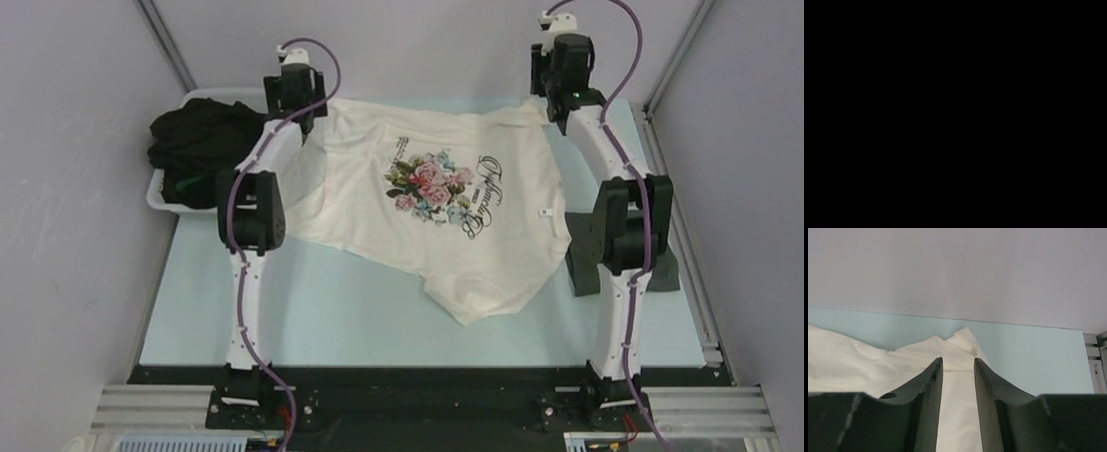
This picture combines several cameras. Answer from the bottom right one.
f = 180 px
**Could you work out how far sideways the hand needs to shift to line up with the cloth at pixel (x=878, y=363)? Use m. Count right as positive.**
-0.145

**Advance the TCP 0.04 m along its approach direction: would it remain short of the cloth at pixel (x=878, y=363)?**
Yes

